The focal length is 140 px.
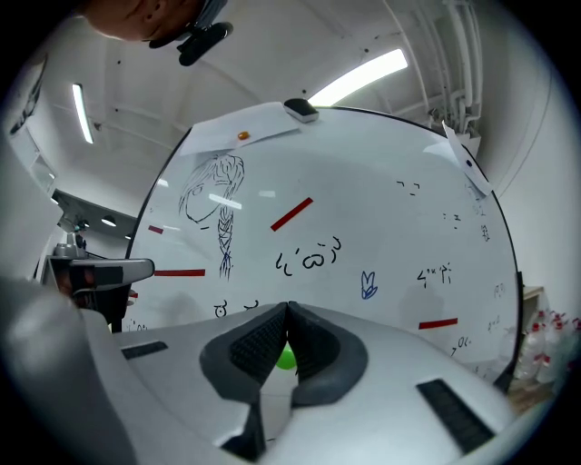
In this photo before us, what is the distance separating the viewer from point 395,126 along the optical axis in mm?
299

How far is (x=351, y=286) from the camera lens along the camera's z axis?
6.54 inches

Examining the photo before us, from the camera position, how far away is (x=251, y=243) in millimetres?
198

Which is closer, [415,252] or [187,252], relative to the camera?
[415,252]

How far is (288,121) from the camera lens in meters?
0.31

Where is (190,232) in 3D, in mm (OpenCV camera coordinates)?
(-181, -3, 215)

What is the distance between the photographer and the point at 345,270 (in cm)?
17.4

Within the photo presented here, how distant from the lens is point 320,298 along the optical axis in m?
0.16

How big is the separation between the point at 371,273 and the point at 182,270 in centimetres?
29.4

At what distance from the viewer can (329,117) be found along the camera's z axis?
1.035 feet

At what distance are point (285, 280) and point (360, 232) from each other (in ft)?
0.42

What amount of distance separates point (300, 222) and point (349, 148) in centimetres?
21.4

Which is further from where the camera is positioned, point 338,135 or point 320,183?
point 338,135

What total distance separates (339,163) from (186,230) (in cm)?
31.9

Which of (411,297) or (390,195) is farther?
(390,195)

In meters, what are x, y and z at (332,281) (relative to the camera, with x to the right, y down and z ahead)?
(0.055, 0.063, 0.171)

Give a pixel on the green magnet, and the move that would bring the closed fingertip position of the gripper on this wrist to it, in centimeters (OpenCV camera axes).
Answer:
(286, 358), offset (0.2, 11.1, 3.7)

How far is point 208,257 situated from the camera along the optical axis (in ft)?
0.64
